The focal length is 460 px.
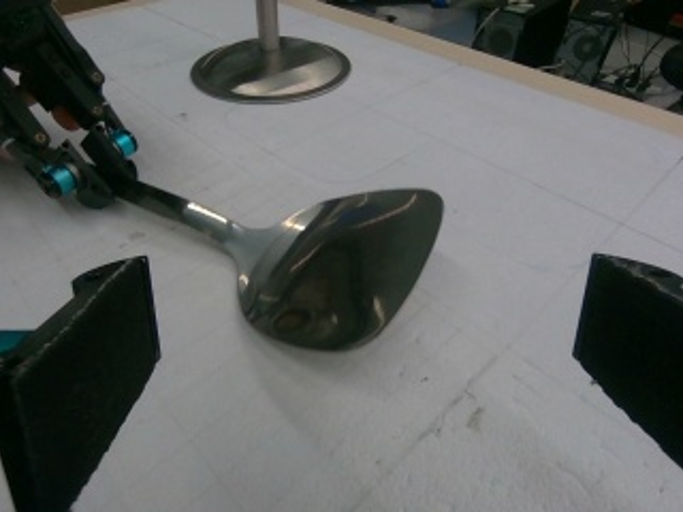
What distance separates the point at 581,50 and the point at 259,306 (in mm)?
1647

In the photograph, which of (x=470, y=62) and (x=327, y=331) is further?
(x=470, y=62)

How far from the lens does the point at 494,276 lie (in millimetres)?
235

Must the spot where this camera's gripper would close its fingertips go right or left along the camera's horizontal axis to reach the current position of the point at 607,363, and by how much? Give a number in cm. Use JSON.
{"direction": "right", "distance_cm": 4.7}

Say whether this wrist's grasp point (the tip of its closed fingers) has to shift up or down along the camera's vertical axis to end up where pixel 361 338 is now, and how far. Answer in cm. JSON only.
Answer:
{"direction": "down", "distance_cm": 2.5}

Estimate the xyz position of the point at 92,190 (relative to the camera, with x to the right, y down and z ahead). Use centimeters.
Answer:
(-14.3, -3.8, 25.9)

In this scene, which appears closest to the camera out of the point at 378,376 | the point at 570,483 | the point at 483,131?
the point at 570,483

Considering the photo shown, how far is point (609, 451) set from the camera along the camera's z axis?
0.171 meters

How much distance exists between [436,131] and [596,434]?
0.759ft

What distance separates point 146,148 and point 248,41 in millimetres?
195

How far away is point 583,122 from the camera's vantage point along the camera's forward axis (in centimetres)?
35.5

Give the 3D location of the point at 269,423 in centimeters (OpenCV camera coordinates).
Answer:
(-2.8, 6.4, 17.6)

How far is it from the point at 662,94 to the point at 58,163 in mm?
1979

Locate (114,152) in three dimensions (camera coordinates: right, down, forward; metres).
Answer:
(-0.135, -0.061, 0.266)

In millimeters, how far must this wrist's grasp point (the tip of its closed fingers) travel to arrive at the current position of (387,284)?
82

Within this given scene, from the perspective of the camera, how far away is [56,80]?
254 mm

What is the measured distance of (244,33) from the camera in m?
0.497

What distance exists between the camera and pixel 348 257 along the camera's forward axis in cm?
18.9

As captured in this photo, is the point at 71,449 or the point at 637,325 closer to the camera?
the point at 71,449

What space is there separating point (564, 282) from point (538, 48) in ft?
5.237

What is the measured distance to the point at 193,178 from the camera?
0.976 feet

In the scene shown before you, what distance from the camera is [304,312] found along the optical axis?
192mm

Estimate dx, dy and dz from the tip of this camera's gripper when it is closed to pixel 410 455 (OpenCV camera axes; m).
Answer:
(0.022, 0.063, 0.055)

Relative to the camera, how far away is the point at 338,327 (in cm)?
19.0

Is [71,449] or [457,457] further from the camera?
[457,457]

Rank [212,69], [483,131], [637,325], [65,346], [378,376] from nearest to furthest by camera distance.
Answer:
1. [65,346]
2. [637,325]
3. [378,376]
4. [483,131]
5. [212,69]

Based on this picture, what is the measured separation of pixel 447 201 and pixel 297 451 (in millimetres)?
171
